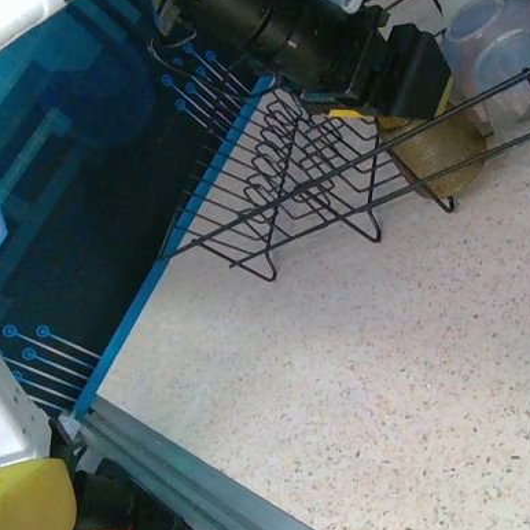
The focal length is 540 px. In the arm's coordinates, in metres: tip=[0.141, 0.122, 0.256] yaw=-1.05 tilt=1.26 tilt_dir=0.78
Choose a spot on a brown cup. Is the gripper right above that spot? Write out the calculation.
Brown cup: at (438, 157)
Where the gripper would land: right of the picture
Gap right in the picture ~ -0.034 m
Gap up in the picture ~ 0.310 m
Picture right, in the arm's axes = (cos(yaw), sin(yaw)) = (cos(-1.05), sin(-1.05)) = (0.498, -0.867)
Picture up, in the arm's axes = (-sin(yaw), cos(yaw)) = (0.867, 0.498)
Move = gap right * picture right + gap up * picture up = -0.034 * (0.498, -0.867) + 0.310 * (0.867, 0.498) = (0.252, 0.184) m
Goal = tip + move = (0.141, 0.122) + (0.252, 0.184) = (0.393, 0.306) m
Length of the move = sqrt(0.252**2 + 0.184**2) = 0.312 m
Lined up (within 0.02 m)? 0.312 >= 0.02, so no
